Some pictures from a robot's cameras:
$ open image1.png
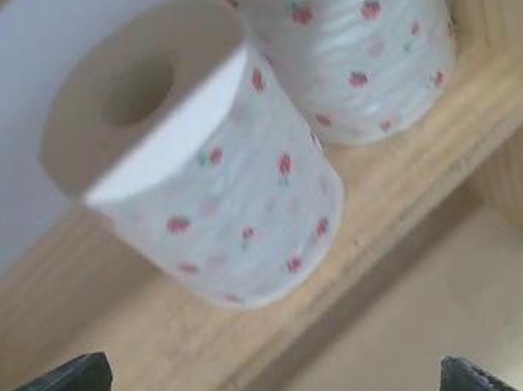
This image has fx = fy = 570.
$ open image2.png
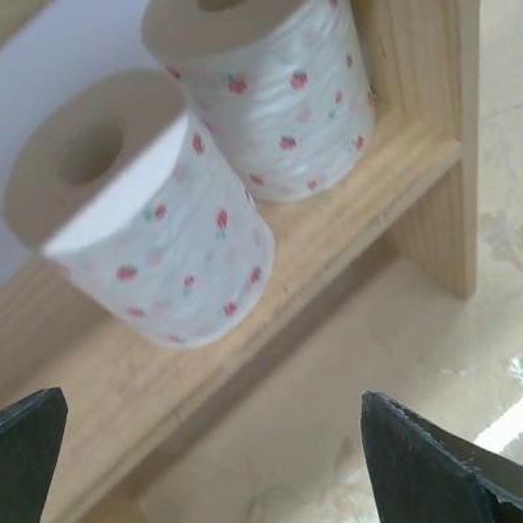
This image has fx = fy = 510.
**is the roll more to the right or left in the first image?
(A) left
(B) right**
(A) left

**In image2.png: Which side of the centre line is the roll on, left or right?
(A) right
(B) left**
(B) left

